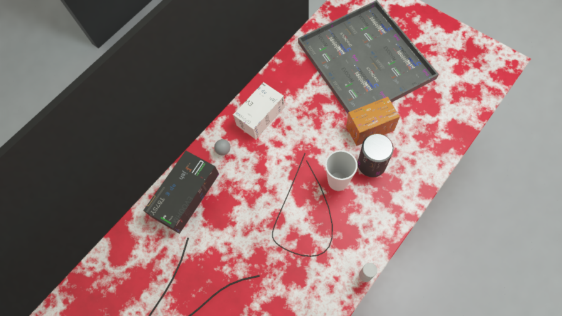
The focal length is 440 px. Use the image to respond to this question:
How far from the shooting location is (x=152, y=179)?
153.5cm

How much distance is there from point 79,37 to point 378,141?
1839 millimetres

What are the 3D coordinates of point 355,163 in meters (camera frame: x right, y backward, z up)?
(0.173, -1.015, -0.014)

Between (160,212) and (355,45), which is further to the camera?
(355,45)

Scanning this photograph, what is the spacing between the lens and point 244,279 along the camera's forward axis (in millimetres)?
1028

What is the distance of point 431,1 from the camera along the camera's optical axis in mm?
2194

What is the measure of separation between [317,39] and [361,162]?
1.403 feet

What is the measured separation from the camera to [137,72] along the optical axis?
115.1 cm

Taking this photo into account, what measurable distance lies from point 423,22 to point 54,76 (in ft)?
5.772

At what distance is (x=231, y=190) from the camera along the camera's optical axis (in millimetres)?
1121

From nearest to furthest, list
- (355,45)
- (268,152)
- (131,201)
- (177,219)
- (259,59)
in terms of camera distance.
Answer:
1. (177,219)
2. (268,152)
3. (355,45)
4. (131,201)
5. (259,59)

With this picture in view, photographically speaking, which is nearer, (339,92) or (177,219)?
(177,219)

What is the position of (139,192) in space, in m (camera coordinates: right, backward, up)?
(-0.492, -1.518, -0.119)

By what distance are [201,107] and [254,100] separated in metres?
0.428

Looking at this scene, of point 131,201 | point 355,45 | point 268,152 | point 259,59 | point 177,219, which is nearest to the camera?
point 177,219

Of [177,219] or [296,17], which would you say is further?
[296,17]

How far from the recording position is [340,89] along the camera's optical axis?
1.214 metres

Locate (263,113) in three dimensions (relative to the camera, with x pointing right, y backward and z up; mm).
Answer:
(-46, -1131, 115)

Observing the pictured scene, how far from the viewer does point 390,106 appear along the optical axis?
109.8 centimetres

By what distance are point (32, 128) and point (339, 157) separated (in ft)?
2.305

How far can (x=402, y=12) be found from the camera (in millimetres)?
1309

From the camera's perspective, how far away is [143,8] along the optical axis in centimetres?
228.7

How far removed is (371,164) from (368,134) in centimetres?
10.4
